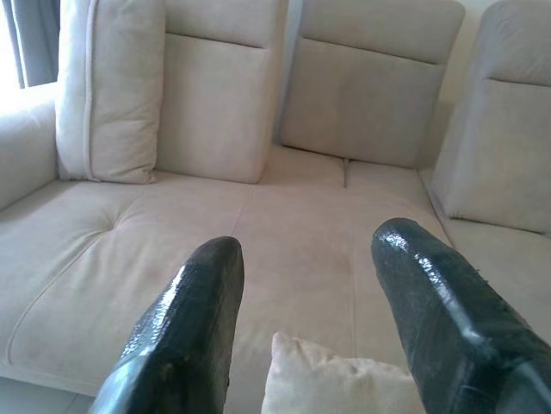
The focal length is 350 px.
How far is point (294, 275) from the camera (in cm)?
70.5
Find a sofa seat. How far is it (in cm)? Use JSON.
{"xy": [90, 250], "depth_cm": 72.0}
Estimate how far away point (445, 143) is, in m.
1.074
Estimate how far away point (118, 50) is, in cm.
84.8
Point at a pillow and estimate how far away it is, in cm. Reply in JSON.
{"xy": [112, 39], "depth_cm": 84.2}
